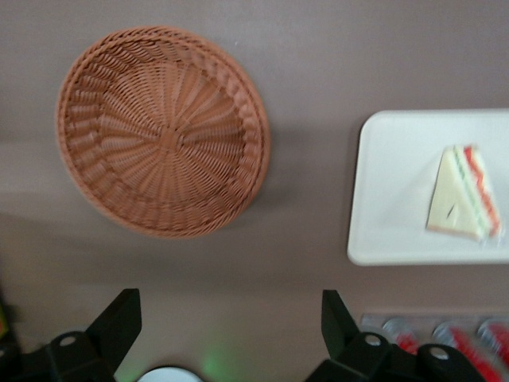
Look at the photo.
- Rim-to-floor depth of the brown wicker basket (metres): 0.047 m
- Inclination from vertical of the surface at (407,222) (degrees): 90°
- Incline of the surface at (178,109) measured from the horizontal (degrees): 3°
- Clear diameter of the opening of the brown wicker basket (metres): 0.273 m
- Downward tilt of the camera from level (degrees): 69°
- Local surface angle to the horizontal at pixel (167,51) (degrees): 60°
